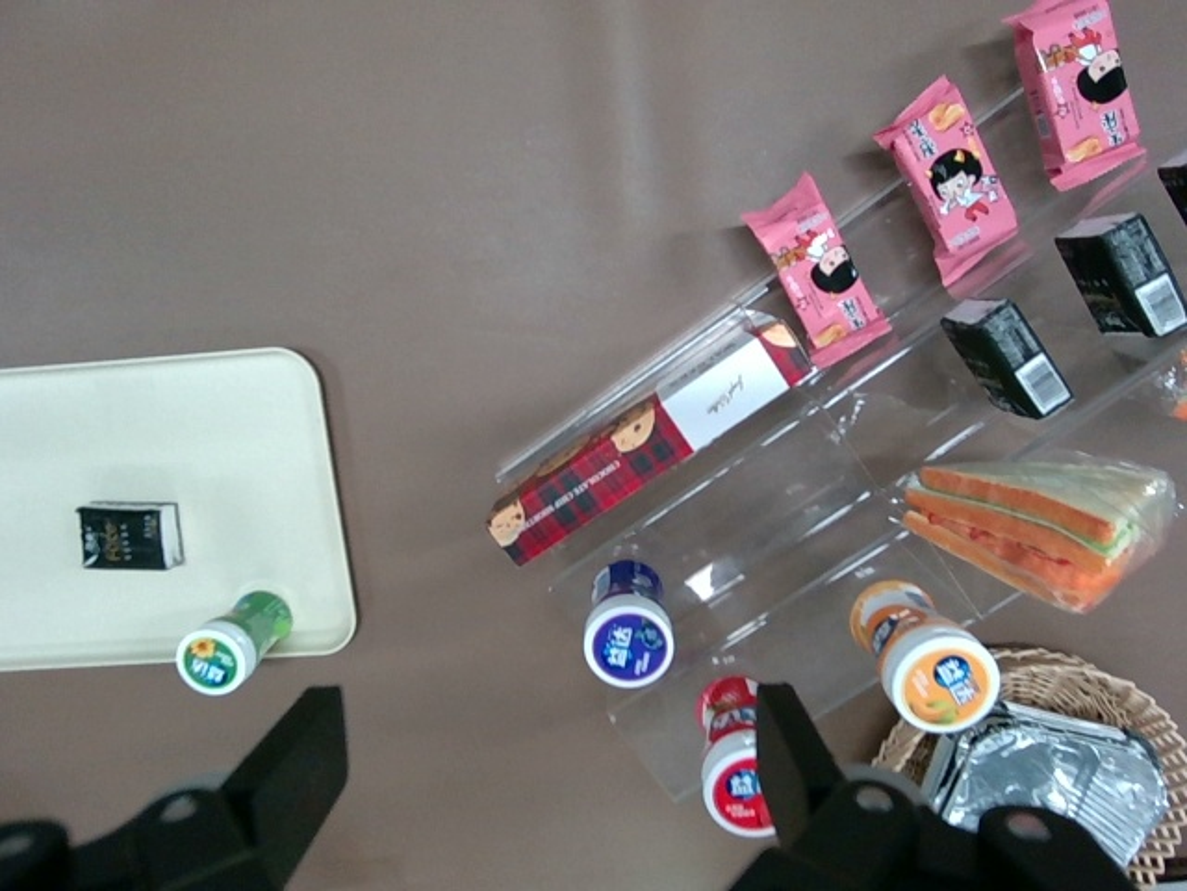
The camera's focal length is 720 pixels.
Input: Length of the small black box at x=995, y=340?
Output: 3.2 in.
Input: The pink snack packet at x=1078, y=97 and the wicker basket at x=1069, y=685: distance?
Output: Around 17.1 in, point to point.
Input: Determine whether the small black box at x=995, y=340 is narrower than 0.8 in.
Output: no
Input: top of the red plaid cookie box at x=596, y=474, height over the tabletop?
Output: It reaches 4.4 in.
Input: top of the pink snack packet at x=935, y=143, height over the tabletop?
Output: Its top is 2.7 in up.
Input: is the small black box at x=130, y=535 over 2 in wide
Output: yes
